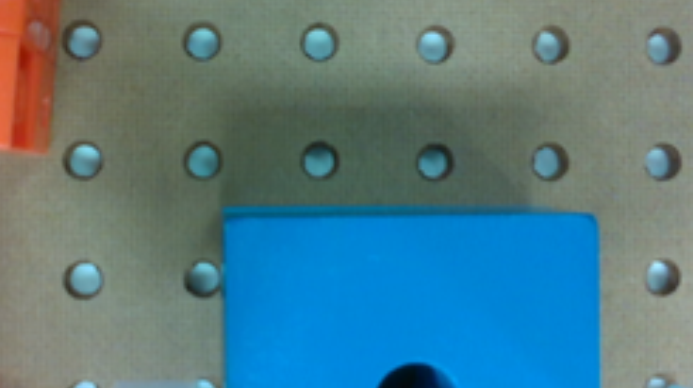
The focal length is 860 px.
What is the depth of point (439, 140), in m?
0.19
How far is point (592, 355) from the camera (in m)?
0.16
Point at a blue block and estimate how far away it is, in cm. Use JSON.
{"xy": [414, 349], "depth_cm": 15.8}
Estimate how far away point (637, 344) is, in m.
0.19
